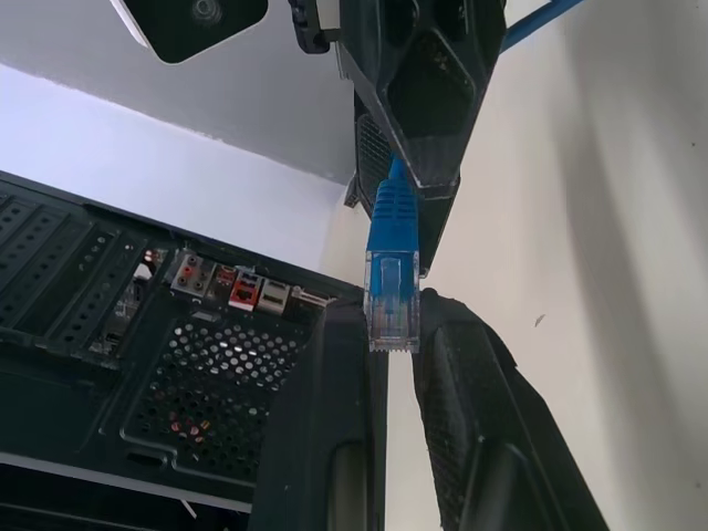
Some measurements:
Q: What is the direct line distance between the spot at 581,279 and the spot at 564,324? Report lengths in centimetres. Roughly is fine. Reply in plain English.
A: The Euclidean distance from the spot at 581,279 to the spot at 564,324 measures 2 cm.
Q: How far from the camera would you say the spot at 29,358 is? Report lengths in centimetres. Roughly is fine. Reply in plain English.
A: Relative to the camera, the spot at 29,358 sits at a depth of 26 cm.
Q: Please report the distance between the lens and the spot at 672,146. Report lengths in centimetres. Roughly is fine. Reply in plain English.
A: The estimated depth of the spot at 672,146 from the camera is 15 cm.
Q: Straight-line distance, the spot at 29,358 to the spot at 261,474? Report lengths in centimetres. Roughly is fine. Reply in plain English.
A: Going straight from the spot at 29,358 to the spot at 261,474 covers 27 cm.
